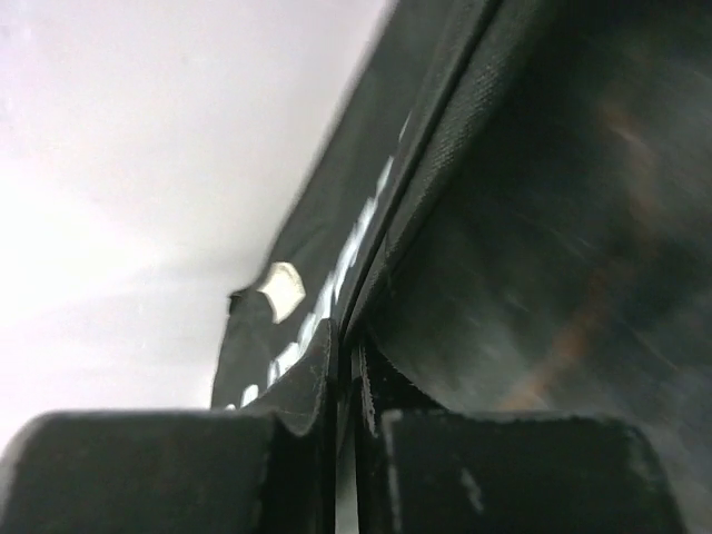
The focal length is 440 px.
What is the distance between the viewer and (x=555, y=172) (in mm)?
137

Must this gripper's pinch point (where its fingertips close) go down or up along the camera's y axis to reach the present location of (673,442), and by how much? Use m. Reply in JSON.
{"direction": "down", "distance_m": 0.021}

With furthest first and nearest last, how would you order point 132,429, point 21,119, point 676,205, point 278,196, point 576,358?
point 278,196 → point 21,119 → point 576,358 → point 676,205 → point 132,429

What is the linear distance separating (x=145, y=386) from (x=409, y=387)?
60.2cm

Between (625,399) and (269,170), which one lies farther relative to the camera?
(269,170)

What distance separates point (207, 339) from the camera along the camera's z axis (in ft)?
1.67

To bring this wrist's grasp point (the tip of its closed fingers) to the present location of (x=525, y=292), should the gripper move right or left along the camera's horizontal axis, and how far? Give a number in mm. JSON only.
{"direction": "right", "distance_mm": 59}

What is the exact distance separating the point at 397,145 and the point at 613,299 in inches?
5.09

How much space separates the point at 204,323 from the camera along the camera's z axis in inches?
18.71

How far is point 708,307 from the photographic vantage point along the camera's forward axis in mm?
99

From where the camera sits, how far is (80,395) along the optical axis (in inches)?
22.89

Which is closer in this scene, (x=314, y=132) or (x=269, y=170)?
(x=314, y=132)

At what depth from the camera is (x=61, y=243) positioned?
0.33 meters

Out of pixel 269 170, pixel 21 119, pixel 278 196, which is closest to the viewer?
pixel 21 119

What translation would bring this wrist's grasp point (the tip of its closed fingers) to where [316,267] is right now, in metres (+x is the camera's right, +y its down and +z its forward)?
(-0.024, -0.021, 0.148)

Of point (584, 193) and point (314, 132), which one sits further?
point (314, 132)

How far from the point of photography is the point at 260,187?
321 millimetres

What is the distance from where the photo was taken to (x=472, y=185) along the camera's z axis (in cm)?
16.8

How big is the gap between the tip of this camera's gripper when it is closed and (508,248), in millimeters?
63

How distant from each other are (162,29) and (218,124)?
6.2 centimetres

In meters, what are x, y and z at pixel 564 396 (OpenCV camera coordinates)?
(0.063, 0.039, 0.130)

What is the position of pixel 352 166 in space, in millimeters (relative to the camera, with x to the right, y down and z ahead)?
(-1, -61, 261)

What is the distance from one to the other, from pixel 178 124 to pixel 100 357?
35.8 centimetres

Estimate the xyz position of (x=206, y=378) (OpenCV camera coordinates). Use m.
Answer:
(-0.207, 0.156, 0.609)

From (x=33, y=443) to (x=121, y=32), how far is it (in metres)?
0.24

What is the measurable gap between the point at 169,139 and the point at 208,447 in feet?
0.91

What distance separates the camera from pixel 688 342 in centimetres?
10.2
